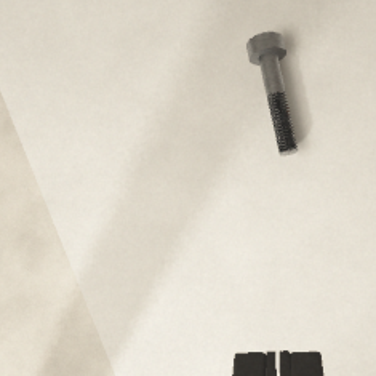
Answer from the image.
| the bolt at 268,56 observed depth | 36.1 centimetres |
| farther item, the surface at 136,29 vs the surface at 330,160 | the surface at 136,29 |
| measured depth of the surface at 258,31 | 39.0 centimetres |
